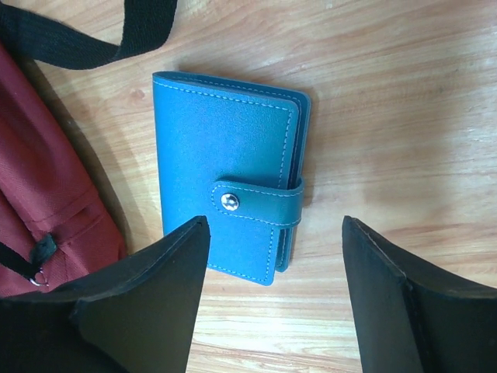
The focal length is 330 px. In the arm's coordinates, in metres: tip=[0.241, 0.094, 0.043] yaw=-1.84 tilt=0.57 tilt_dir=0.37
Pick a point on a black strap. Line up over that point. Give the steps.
Black strap: at (33, 35)
Going straight down, the gripper lands at: (271, 213)
Error right in the image ≈ -0.145 m
Error up in the image ≈ 0.080 m
Image right, in the arm's axes = (cos(yaw), sin(yaw)) = (cos(-1.84), sin(-1.84)) = (-0.266, -0.964)
Image up, in the arm's axes = (-sin(yaw), cos(yaw)) = (0.964, -0.266)
Move = error right * image right + error up * image up = -0.145 * (-0.266, -0.964) + 0.080 * (0.964, -0.266) = (0.116, 0.118) m
Target = tip + move = (0.241, 0.094) + (0.116, 0.118) = (0.357, 0.212) m
Length of the move = sqrt(0.116^2 + 0.118^2) = 0.165 m
Lined up before moving (within 0.02 m)? 0.165 >= 0.02, so no
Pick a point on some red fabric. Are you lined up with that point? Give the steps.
Red fabric: at (23, 194)
Going straight down, the gripper lands at: (271, 213)
Error right in the image ≈ -0.137 m
Error up in the image ≈ 0.000 m
Image right, in the arm's axes = (cos(yaw), sin(yaw)) = (cos(-1.84), sin(-1.84)) = (-0.266, -0.964)
Image up, in the arm's axes = (-sin(yaw), cos(yaw)) = (0.964, -0.266)
Move = error right * image right + error up * image up = -0.137 * (-0.266, -0.964) + 0.000 * (0.964, -0.266) = (0.036, 0.132) m
Target = tip + move = (0.241, 0.094) + (0.036, 0.132) = (0.277, 0.226) m
Length of the move = sqrt(0.036^2 + 0.132^2) = 0.137 m
Lined up (within 0.02 m)? 0.137 >= 0.02, so no
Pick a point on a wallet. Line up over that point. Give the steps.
Wallet: at (231, 123)
Going straight down, the gripper lands at: (271, 213)
Error right in the image ≈ -0.020 m
Error up in the image ≈ 0.041 m
Image right, in the arm's axes = (cos(yaw), sin(yaw)) = (cos(-1.84), sin(-1.84)) = (-0.266, -0.964)
Image up, in the arm's axes = (-sin(yaw), cos(yaw)) = (0.964, -0.266)
Move = error right * image right + error up * image up = -0.020 * (-0.266, -0.964) + 0.041 * (0.964, -0.266) = (0.045, 0.008) m
Target = tip + move = (0.241, 0.094) + (0.045, 0.008) = (0.286, 0.102) m
Length of the move = sqrt(0.045^2 + 0.008^2) = 0.046 m
Lined up before moving (within 0.02 m)? 0.046 >= 0.02, so no
